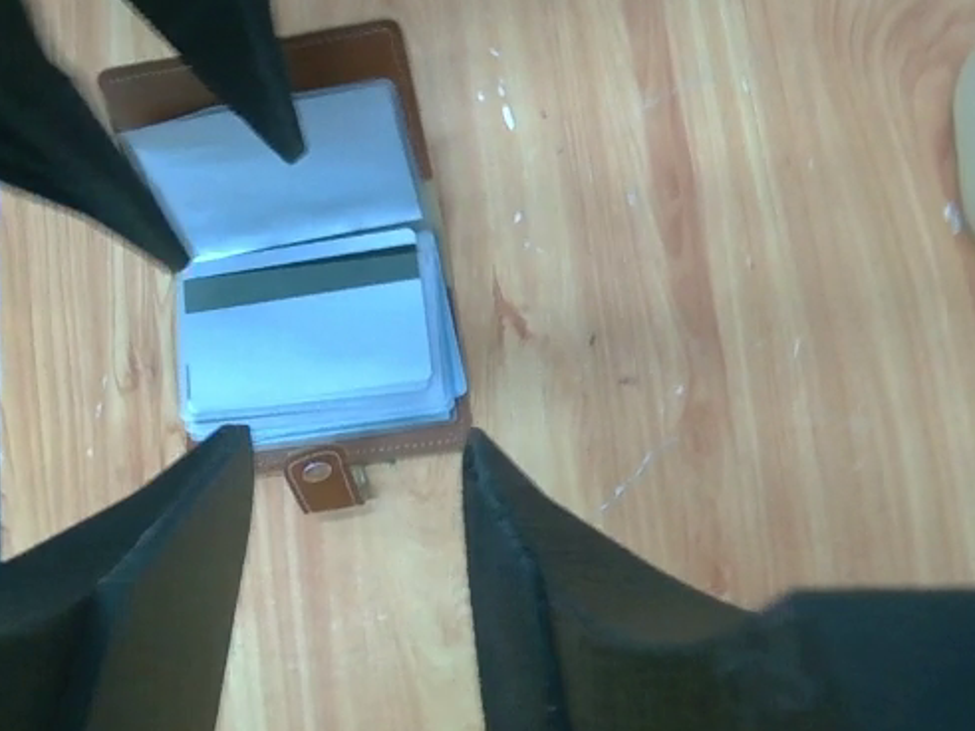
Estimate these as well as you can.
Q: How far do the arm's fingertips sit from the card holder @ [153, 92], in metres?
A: 0.19 m, roughly.
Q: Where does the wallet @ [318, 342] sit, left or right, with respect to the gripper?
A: Confirmed: left.
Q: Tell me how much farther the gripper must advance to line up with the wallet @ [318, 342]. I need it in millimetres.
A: Close to 109 mm.
